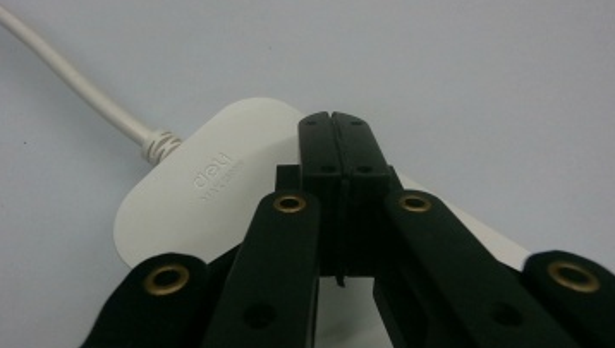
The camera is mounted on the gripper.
Is the spot at (x=181, y=134) more in the foreground than the spot at (x=88, y=12)? yes
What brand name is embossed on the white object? deli
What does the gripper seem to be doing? Reaching for or grasping a white corded device
What's the depth to the spot at (x=239, y=192)? The spot at (x=239, y=192) appears at a camera distance of 10.4 cm.
Find the depth of the strip at (x=191, y=192). From where the picture was taken, the strip at (x=191, y=192) is about 10.3 cm away.
Please tell me the depth of the spot at (x=301, y=170) as seen from the camera. Measured from the camera, the spot at (x=301, y=170) is 8.4 cm away.
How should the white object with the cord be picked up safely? By its body, without pulling the cord
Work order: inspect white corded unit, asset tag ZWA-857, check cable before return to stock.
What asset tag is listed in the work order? ZWA-857
